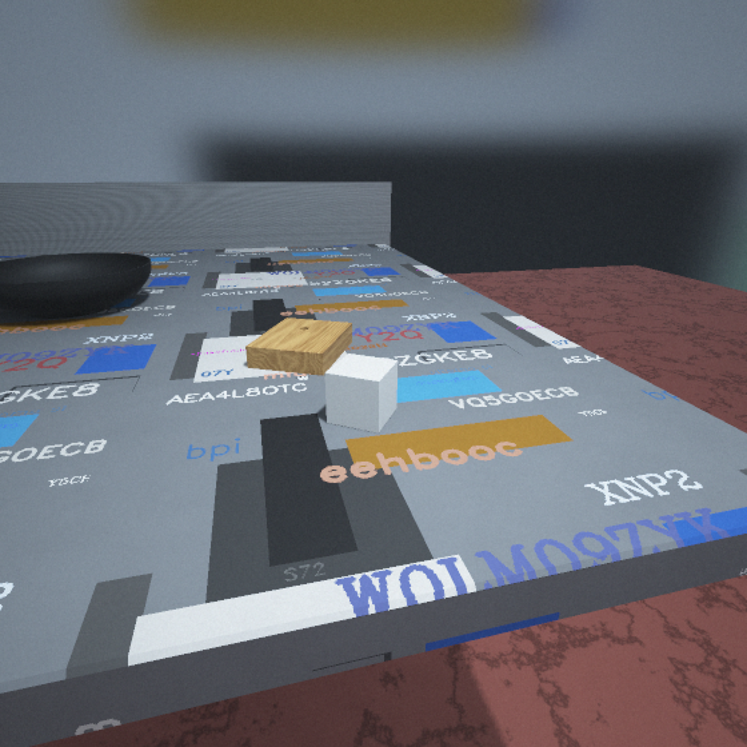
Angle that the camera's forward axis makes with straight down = 67°
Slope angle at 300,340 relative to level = 0°
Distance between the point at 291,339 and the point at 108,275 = 21.9 centimetres
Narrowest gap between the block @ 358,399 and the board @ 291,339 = 4.5 centimetres
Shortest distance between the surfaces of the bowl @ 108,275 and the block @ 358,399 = 29.5 centimetres
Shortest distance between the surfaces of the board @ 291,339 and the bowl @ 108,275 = 18.1 centimetres
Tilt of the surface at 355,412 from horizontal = 90°
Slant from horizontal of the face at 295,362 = 90°
